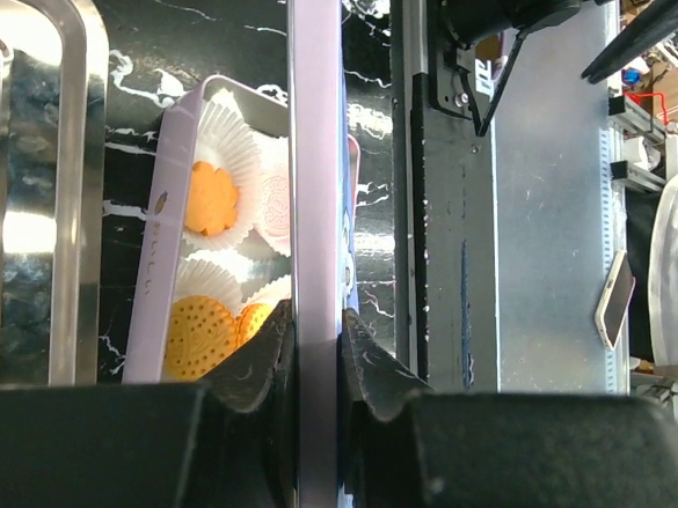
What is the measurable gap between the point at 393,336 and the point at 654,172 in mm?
792

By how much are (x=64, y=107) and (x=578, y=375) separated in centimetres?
69.1

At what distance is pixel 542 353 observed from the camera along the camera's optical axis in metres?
0.577

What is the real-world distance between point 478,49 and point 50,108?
43.5 cm

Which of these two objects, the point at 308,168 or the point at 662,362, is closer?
the point at 308,168

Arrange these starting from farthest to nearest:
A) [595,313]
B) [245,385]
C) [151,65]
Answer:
[595,313] > [151,65] > [245,385]

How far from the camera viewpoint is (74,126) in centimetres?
22.9

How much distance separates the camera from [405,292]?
0.413m

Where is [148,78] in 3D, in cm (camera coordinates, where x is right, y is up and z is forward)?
(-11.1, 10.3, 26.2)

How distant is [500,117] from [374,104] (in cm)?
21.0

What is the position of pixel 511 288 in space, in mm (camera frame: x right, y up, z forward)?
(201, -41, 529)

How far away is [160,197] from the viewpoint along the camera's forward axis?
246 mm

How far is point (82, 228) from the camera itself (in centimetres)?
22.6

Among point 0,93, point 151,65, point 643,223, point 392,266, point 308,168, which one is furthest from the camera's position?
point 643,223

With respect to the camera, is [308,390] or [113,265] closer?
[308,390]

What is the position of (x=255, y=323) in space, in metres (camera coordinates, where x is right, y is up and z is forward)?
(-0.050, -0.042, 0.270)

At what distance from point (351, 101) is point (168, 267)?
0.222m

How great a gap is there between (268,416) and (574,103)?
74.8 cm

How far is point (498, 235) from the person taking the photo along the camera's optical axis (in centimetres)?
51.5

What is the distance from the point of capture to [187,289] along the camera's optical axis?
251mm

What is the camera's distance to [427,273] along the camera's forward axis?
427 millimetres

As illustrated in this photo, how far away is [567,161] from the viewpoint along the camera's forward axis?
2.143ft

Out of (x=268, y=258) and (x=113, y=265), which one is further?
(x=268, y=258)
